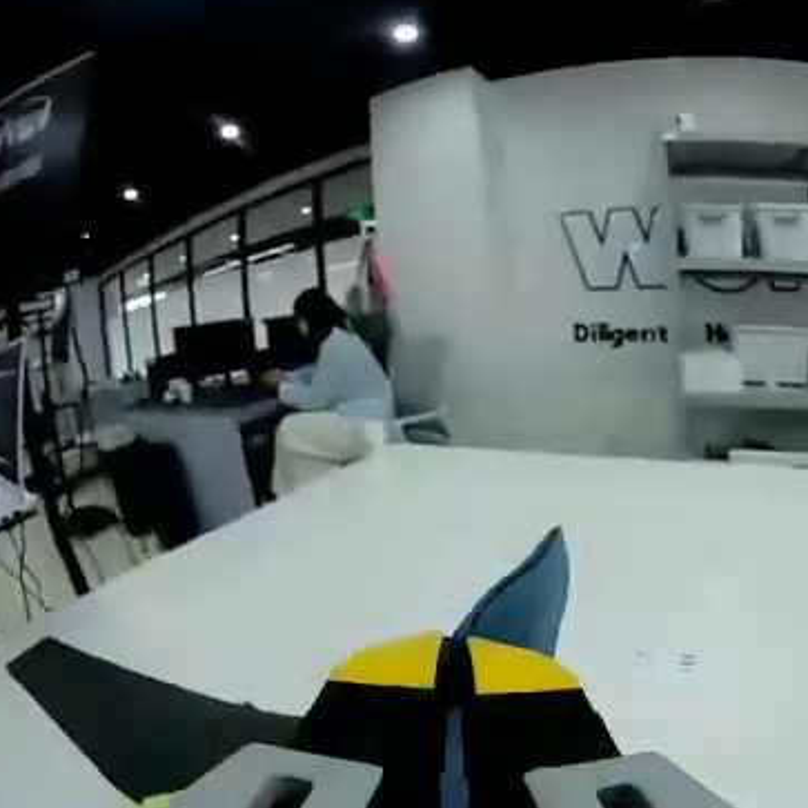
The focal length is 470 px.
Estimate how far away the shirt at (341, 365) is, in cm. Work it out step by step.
Actual size ≈ 35.6 cm
Edge pixels: (335, 410), (347, 333)
Apparent size = √((347 - 335)² + (410 - 333)²) = 78 px
Distance = focal length × actual size / apparent size = 470 × 35.6 / 78 = 214.5 cm
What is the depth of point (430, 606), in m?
0.49
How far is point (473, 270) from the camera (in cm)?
244.3
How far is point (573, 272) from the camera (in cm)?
242.1
